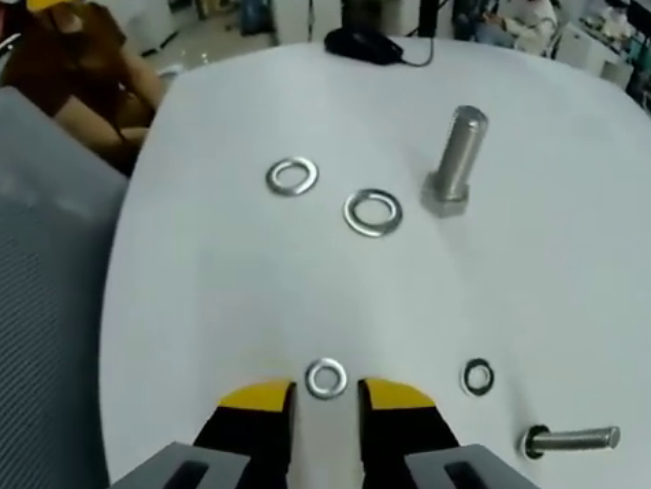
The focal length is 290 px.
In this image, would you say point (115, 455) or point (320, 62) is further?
point (320, 62)

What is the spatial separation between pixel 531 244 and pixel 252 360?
0.182 metres

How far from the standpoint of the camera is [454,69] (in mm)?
304

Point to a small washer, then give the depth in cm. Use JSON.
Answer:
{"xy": [328, 378], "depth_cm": 12.4}

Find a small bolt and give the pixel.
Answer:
(572, 440)

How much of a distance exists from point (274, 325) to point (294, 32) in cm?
202.7

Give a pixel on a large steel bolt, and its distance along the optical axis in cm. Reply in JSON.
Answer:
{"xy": [456, 162], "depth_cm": 14.3}

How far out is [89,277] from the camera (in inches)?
6.83

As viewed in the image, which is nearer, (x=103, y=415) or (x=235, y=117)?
(x=103, y=415)

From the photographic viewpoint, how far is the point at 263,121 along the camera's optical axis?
9.47 inches

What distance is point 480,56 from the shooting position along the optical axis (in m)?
0.343

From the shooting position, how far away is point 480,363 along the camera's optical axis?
121 millimetres

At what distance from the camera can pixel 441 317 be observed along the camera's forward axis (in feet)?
0.449

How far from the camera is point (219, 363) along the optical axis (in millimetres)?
130

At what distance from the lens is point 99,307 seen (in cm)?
17.5

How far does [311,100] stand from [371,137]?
83 millimetres

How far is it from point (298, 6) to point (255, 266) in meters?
1.957

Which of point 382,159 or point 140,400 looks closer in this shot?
point 140,400

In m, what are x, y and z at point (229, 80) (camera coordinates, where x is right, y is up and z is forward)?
(-0.118, 0.205, 0.306)

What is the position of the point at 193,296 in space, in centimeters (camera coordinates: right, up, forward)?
(-7.5, -2.9, 15.1)
